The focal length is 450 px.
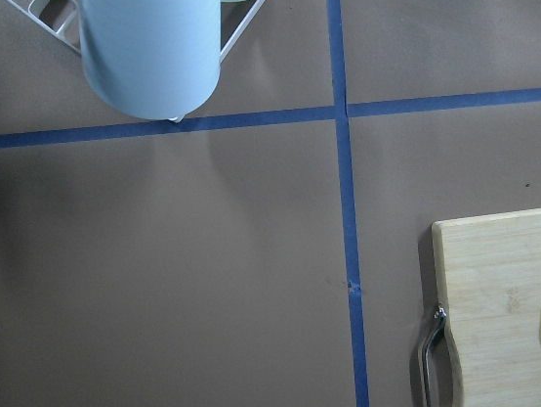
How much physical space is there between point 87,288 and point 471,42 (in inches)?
13.42

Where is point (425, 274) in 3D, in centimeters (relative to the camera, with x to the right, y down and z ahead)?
(11.8, 5.4, 34.7)

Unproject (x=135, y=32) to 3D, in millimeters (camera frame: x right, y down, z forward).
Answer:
(-58, -73, 195)

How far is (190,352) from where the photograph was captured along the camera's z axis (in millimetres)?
345

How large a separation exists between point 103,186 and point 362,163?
19.5 cm

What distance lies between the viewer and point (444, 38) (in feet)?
1.120

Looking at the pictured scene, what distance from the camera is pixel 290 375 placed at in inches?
13.69

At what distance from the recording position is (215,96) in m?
0.339

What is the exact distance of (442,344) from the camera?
349 mm

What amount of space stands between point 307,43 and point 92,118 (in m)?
0.169

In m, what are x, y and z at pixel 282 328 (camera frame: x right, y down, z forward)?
(0.009, 0.095, 0.346)

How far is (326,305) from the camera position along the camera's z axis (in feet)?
1.136

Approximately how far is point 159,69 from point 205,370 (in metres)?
0.232

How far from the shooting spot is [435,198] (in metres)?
0.345

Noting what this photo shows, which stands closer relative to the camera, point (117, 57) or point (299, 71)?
point (117, 57)

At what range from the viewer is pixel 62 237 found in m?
0.339

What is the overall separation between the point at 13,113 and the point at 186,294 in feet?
0.611

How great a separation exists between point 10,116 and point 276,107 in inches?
7.81

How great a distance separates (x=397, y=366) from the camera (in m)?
0.349

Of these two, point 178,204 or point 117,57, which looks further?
point 178,204

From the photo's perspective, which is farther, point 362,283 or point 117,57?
point 362,283
